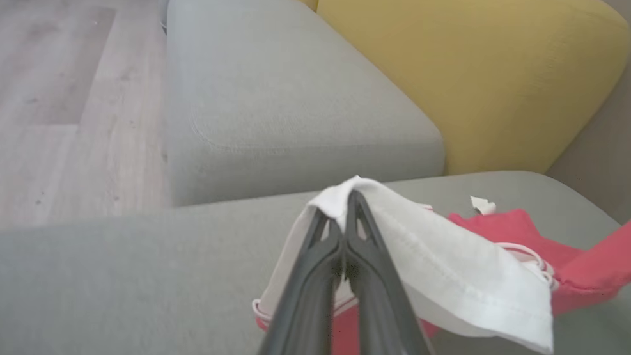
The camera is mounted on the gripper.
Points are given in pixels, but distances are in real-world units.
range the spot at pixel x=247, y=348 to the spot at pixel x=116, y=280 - 0.126 metres
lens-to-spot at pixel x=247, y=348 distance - 0.240 metres
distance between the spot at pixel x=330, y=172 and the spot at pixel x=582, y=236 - 0.416 metres
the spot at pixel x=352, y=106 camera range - 0.650 metres
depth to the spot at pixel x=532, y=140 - 0.658 metres
